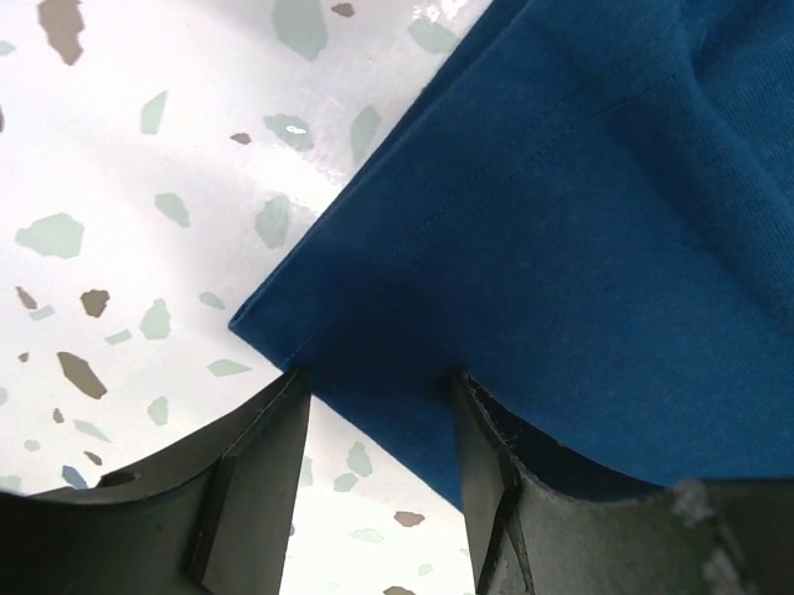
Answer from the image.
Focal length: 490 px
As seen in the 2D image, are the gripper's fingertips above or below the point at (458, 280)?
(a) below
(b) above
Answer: (a) below
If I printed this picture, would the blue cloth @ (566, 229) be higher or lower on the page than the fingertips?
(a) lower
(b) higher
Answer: (b) higher
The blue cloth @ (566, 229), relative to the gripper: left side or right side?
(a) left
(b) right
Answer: (b) right
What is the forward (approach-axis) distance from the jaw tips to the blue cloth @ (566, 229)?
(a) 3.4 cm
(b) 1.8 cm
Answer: (b) 1.8 cm
